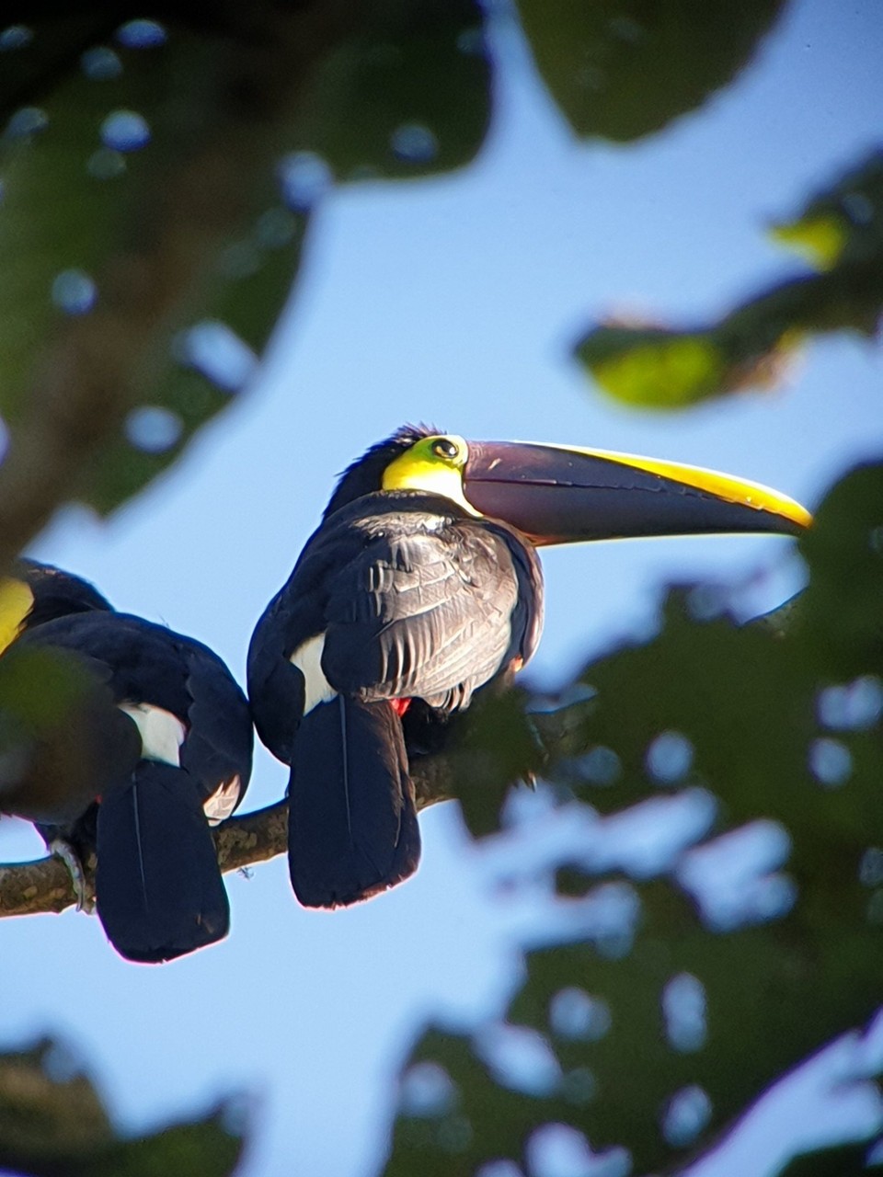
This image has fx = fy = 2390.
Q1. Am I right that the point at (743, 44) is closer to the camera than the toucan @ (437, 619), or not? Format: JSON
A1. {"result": true}

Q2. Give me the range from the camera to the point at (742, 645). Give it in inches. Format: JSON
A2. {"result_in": 24.8}

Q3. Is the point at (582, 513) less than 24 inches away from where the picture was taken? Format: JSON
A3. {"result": false}

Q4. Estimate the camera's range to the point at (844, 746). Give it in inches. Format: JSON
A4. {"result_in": 25.0}

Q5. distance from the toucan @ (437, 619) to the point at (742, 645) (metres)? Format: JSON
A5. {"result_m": 0.465}

